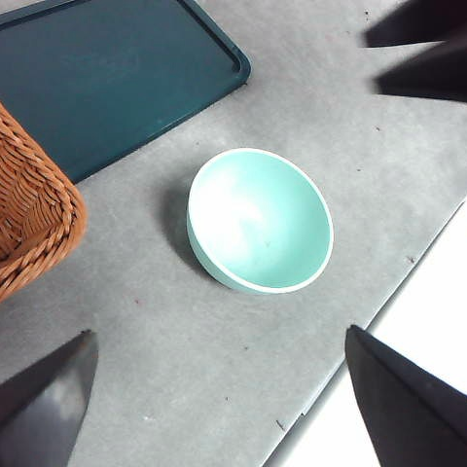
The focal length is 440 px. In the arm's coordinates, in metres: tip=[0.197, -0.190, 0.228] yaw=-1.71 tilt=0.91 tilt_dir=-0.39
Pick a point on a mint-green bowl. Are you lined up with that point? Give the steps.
Mint-green bowl: pixel (260, 220)
Going straight down, the gripper lands at: (132, 424)
Offset right in the picture ≈ 0.098 m
Offset up in the picture ≈ 0.174 m
Picture right, in the arm's axes = (cos(yaw), sin(yaw)) = (cos(-1.71), sin(-1.71)) = (-0.139, -0.990)
Picture up, in the arm's axes = (-sin(yaw), cos(yaw)) = (0.990, -0.139)
Move = offset right × picture right + offset up × picture up = 0.098 × (-0.139, -0.990) + 0.174 × (0.990, -0.139) = (0.159, -0.121) m
New position = tip + move = (0.197, -0.190) + (0.159, -0.121) = (0.356, -0.311) m
Length of the move = √(0.159² + (-0.121)²) = 0.200 m
Lined up (within 0.02 m)? 0.200 ≥ 0.02, so no
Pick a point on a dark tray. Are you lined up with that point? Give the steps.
Dark tray: pixel (100, 79)
Going straight down, the gripper lands at: (132, 424)
Offset right in the picture ≈ -0.059 m
Offset up in the picture ≈ 0.281 m
Picture right, in the arm's axes = (cos(yaw), sin(yaw)) = (cos(-1.71), sin(-1.71)) = (-0.139, -0.990)
Picture up, in the arm's axes = (-sin(yaw), cos(yaw)) = (0.990, -0.139)
Move = offset right × picture right + offset up × picture up = -0.059 × (-0.139, -0.990) + 0.281 × (0.990, -0.139) = (0.286, 0.019) m
New position = tip + move = (0.197, -0.190) + (0.286, 0.019) = (0.483, -0.171) m
Length of the move = √(0.286² + 0.019²) = 0.287 m
Lined up (within 0.02 m)? 0.287 ≥ 0.02, so no
